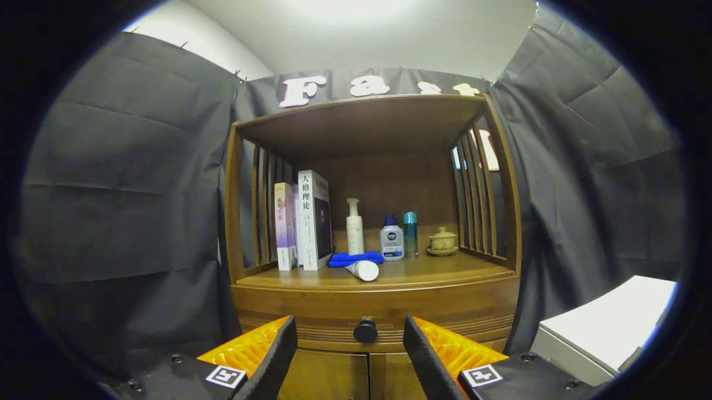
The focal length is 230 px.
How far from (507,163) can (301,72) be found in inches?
56.33

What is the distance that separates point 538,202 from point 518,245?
2.943 ft

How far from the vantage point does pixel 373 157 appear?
0.753 metres

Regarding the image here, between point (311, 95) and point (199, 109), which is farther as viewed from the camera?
point (311, 95)

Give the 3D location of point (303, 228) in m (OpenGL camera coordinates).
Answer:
(-0.123, -0.076, -0.528)

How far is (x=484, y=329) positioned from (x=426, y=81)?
56.58 inches

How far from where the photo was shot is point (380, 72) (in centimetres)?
122.4

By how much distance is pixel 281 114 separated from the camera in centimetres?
44.9

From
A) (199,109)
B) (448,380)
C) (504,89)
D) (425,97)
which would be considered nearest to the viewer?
(448,380)

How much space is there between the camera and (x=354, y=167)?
755mm

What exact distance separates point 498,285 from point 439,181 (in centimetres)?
46.4

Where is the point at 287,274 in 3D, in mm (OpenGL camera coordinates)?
(-151, -184, -461)

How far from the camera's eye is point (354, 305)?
1.102 feet

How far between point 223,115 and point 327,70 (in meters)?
0.713

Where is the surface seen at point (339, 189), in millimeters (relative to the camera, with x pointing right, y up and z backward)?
(-53, 40, -747)

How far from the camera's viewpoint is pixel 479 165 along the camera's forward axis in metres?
0.497

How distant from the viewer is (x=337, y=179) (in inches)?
29.75

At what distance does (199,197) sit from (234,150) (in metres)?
0.595

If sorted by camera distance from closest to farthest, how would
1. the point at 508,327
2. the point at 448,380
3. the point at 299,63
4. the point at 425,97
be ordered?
the point at 448,380 < the point at 508,327 < the point at 425,97 < the point at 299,63

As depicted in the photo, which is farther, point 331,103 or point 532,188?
point 532,188

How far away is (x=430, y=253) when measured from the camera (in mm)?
627

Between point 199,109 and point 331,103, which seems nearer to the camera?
point 331,103

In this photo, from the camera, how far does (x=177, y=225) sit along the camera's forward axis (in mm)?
732
